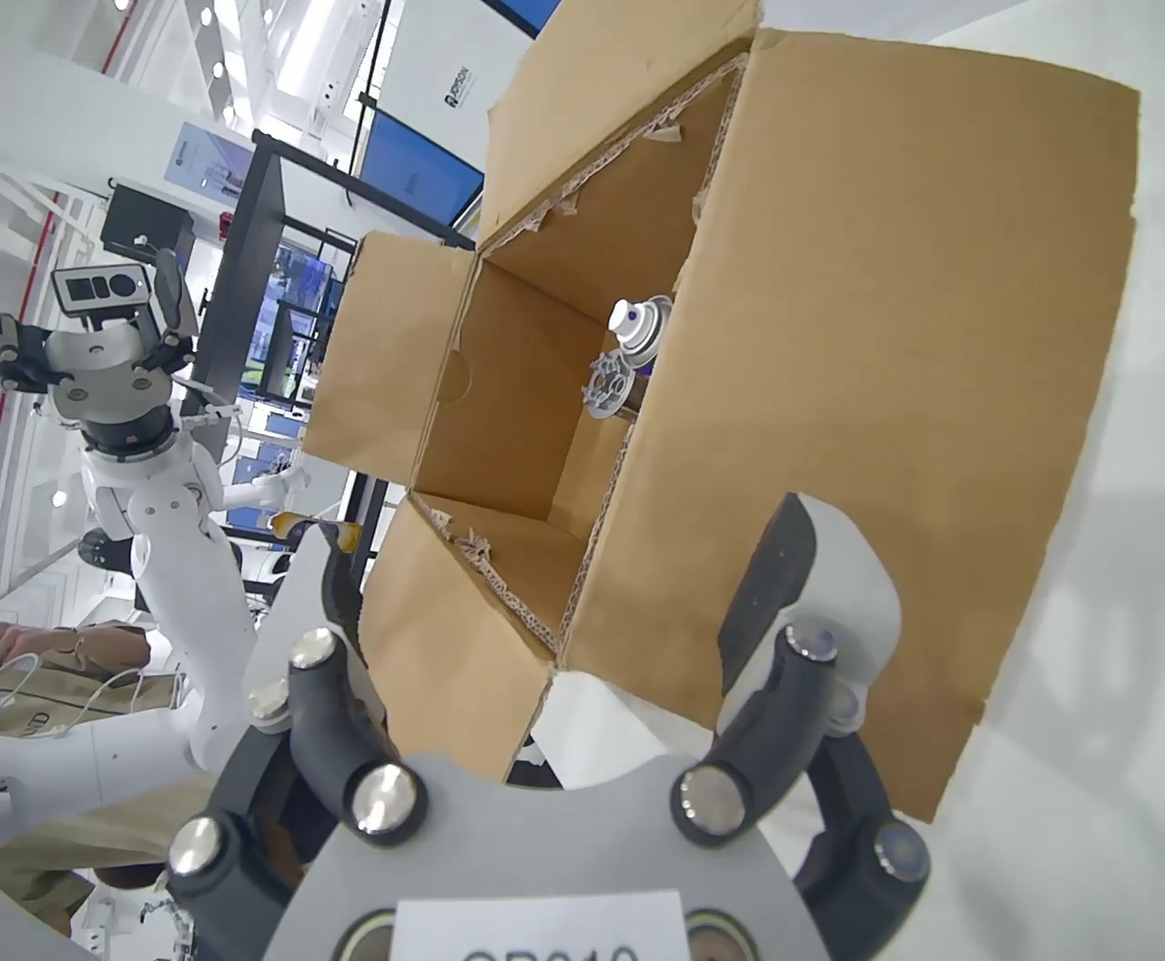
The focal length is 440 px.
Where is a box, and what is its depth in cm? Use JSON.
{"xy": [896, 281], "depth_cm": 13.0}
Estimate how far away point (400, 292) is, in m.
0.383
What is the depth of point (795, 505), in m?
0.095
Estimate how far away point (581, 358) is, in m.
0.448
